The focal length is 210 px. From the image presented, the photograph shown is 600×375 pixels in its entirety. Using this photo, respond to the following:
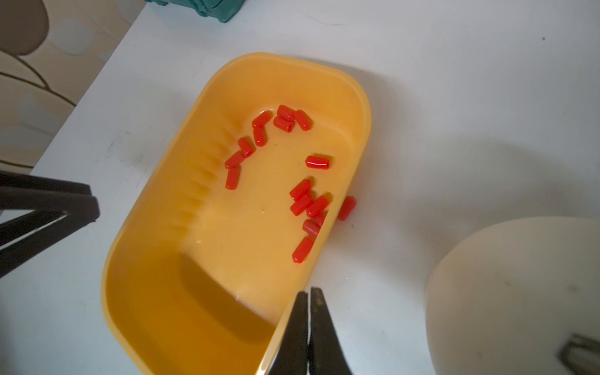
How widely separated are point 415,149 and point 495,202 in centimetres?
7.3

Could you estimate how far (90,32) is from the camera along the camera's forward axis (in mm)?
427

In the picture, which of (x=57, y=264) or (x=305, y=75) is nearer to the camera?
(x=305, y=75)

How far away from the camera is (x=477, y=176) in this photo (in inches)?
6.97

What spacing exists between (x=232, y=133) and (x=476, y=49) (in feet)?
0.882

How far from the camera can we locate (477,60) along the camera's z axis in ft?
0.666

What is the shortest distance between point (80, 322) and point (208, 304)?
179mm

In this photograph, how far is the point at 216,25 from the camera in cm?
33.7

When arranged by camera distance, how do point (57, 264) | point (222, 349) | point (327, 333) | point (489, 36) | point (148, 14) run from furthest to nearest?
point (148, 14), point (57, 264), point (489, 36), point (222, 349), point (327, 333)

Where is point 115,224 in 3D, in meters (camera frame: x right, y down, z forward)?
(-0.240, 0.044, 0.283)

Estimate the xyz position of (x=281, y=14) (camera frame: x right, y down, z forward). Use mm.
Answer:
(-26, -232, 300)

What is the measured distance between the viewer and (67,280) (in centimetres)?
28.0

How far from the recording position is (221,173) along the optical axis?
0.251m

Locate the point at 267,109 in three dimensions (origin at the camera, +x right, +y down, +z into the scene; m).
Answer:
(-0.039, -0.087, 0.252)

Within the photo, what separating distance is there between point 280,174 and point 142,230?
0.136 meters

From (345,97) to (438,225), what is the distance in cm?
12.7

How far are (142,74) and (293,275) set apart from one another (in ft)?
1.294

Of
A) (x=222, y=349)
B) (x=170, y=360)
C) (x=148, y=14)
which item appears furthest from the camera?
(x=148, y=14)

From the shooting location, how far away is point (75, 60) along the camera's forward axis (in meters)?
0.425

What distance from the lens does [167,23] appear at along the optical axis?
37.8 centimetres

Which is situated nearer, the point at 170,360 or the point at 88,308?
the point at 170,360

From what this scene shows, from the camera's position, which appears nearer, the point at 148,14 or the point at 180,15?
the point at 180,15

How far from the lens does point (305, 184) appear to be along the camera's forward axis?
21.1 cm
